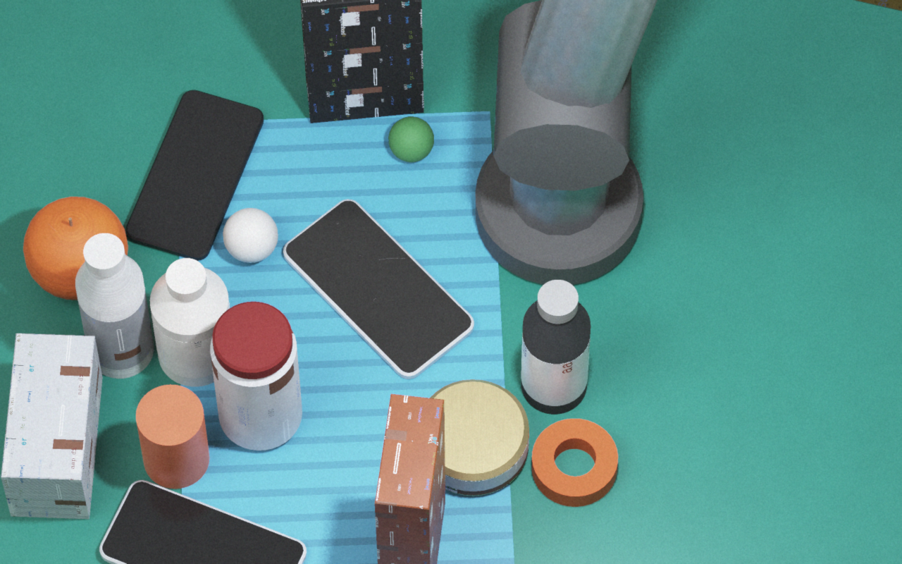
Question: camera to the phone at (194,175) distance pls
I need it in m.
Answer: 3.06 metres

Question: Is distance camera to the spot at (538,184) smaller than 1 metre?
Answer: No

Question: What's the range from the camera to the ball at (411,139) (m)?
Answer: 3.05 metres

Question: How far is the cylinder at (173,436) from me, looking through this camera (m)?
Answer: 2.88 metres

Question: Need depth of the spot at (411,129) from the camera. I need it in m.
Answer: 3.05 metres

